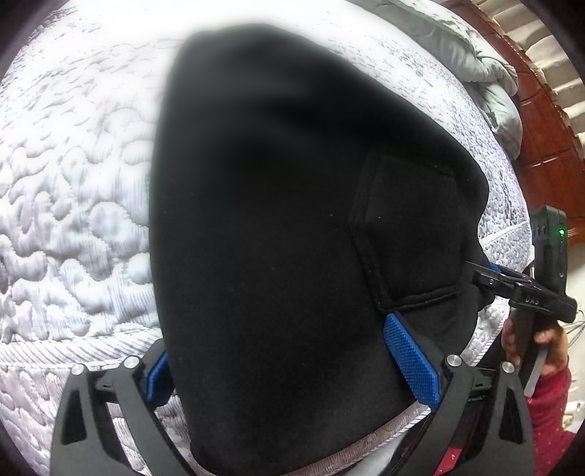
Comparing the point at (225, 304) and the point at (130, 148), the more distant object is the point at (130, 148).
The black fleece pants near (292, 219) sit ninety millimetres from the camera.
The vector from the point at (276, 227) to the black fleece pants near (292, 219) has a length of eight millimetres.
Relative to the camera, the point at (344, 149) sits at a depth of one hundred two millimetres.
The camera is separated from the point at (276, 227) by eighty-six millimetres.
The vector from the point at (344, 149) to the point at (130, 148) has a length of one hundred twenty-one millimetres.
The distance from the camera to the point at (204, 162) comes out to seventy-one millimetres.
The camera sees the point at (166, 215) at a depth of sixty-seven millimetres.
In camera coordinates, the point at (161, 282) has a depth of sixty-six millimetres.
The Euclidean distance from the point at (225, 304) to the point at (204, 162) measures fifty millimetres.
